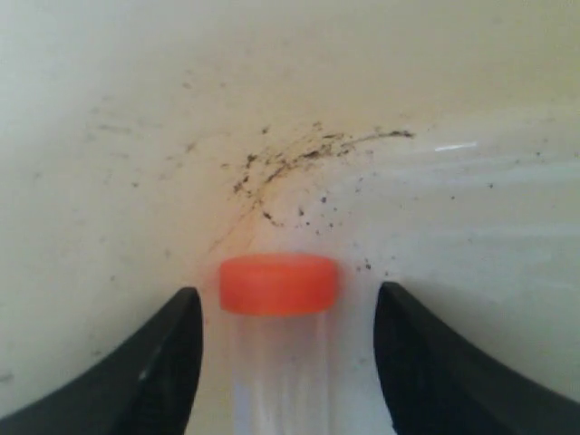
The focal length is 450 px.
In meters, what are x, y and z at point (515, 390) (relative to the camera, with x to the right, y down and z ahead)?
(0.037, 0.031, 0.073)

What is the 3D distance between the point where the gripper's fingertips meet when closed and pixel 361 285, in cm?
2.2

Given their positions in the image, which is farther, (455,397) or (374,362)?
(374,362)

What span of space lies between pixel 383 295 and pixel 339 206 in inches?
1.09

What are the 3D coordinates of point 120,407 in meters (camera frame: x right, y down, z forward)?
(-0.024, 0.030, 0.065)

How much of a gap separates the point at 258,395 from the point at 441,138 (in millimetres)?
88

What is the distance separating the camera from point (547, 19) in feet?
0.332

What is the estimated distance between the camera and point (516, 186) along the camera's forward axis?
104 mm

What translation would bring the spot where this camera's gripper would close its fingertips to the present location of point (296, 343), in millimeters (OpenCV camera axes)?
(3, 10, 7)

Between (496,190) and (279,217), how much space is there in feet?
0.187

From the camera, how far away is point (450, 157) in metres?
0.112

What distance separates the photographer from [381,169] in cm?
12.0

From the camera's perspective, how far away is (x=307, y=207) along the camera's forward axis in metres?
0.127

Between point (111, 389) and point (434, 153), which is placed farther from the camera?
point (434, 153)

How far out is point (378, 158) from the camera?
12.1cm

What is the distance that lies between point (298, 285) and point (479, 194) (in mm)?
49

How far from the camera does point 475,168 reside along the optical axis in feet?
0.356

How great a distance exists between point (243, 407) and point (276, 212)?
59mm

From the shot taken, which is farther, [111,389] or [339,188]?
[339,188]

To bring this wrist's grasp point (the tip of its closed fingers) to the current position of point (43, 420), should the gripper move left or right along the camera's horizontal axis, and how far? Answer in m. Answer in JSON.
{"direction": "left", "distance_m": 0.033}

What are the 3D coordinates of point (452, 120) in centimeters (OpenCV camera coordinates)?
(4.1, -1.9, 11.2)

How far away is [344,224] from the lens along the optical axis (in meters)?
0.123

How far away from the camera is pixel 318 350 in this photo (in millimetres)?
125
